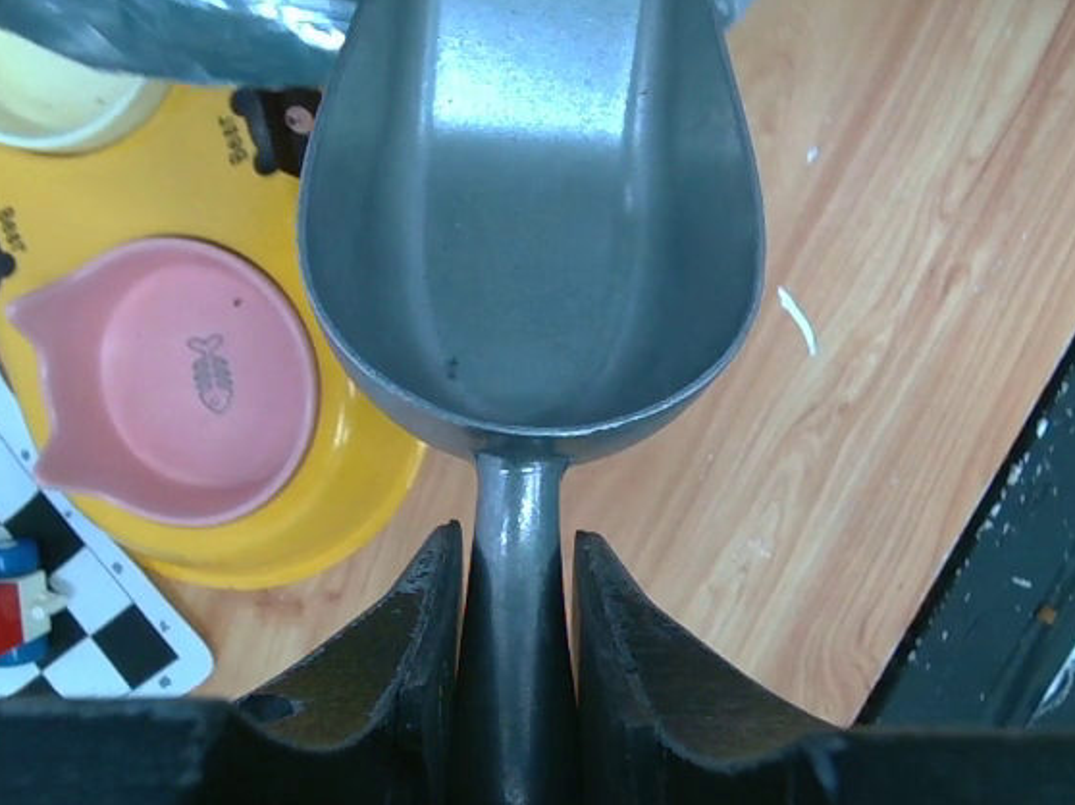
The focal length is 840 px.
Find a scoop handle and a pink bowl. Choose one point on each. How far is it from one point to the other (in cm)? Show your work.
Scoop handle: at (517, 748), depth ~ 10.7 cm
Pink bowl: at (164, 332), depth ~ 38.8 cm
Gap across the image ~ 19.3 cm
Depth gap = 38.8 - 10.7 = 28.1 cm
Straight-line distance = sqrt(gap across the image**2 + depth gap**2) = sqrt(19.3**2 + 28.1**2) = 34.1 cm
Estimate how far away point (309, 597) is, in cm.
42.3
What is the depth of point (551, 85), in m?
0.176
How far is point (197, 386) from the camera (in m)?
0.392
